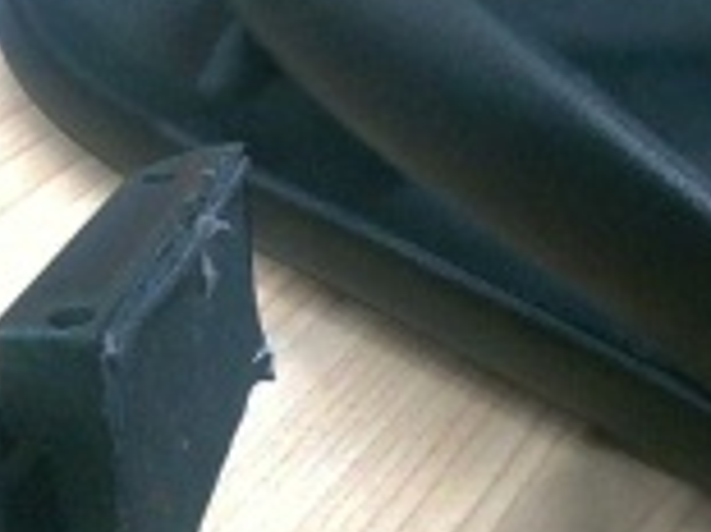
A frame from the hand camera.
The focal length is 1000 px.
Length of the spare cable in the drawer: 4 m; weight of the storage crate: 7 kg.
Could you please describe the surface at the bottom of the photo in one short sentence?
It is a pale surface with a wood-like grain.

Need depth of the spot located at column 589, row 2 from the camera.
17.5 centimetres

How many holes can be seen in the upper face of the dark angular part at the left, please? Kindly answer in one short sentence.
Two holes can be seen in it.

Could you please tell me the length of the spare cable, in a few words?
4 m

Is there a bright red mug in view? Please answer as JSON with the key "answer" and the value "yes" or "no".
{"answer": "no"}

